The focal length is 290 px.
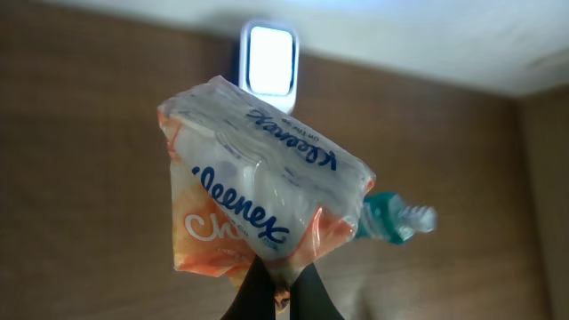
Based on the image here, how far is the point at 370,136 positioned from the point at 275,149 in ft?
1.687

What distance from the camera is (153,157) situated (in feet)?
1.302

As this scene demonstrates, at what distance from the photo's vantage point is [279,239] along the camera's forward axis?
0.080 metres

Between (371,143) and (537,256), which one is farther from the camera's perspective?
(537,256)

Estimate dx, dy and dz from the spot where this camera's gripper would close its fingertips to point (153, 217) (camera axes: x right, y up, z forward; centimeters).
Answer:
(-17.6, -4.2, 29.0)

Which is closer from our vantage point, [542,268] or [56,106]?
[56,106]

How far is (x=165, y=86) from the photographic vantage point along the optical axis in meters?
0.418

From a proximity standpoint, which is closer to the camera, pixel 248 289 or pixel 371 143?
pixel 248 289

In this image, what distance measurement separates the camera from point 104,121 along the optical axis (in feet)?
1.238

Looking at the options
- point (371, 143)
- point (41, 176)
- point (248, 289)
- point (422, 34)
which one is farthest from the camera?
point (371, 143)

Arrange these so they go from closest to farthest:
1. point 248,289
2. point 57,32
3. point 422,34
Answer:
point 248,289 → point 57,32 → point 422,34

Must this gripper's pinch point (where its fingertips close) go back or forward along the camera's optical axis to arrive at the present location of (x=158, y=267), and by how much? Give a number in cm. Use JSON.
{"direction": "forward", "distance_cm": 28.4}

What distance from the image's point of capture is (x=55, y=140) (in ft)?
1.153

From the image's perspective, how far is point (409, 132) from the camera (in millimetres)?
626

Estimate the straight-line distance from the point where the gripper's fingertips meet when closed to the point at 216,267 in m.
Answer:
0.026

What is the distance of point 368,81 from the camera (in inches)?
23.46

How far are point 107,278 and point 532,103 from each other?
1077mm

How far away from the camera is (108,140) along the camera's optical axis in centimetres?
37.7

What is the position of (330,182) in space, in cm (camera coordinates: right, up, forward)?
(1.4, -0.7, 8.8)

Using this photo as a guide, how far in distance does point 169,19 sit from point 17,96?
0.715 ft

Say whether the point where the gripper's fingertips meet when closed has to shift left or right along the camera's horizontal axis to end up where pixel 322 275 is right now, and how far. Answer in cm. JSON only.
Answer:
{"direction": "right", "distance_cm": 6.3}

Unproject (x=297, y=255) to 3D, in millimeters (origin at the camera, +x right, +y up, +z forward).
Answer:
(3, -26, 79)

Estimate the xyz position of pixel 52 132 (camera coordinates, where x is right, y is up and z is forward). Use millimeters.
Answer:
(-287, 35, 351)

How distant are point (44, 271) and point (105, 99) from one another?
0.219 metres

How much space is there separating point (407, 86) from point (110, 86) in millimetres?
577

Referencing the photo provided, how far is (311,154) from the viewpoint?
94mm
